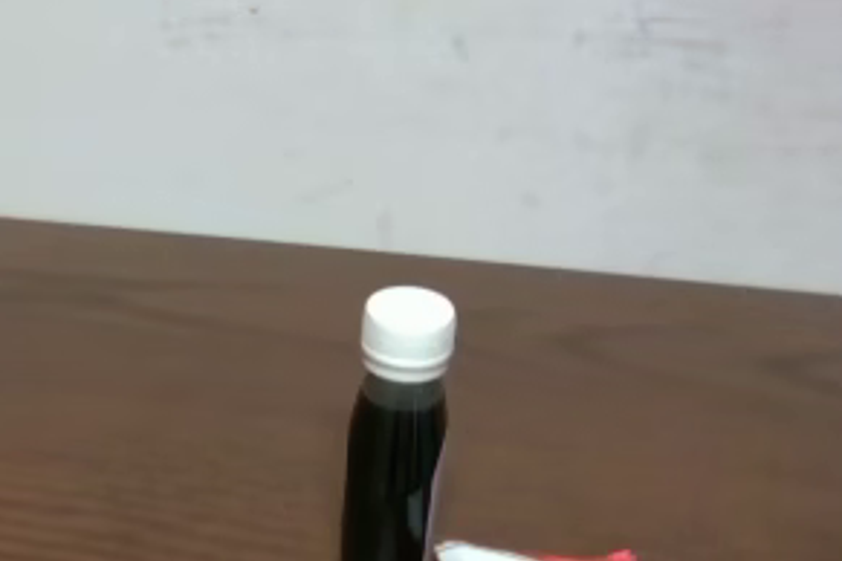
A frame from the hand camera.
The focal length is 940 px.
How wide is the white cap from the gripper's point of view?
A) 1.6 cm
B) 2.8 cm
B
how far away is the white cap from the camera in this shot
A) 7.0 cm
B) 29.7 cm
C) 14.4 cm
B
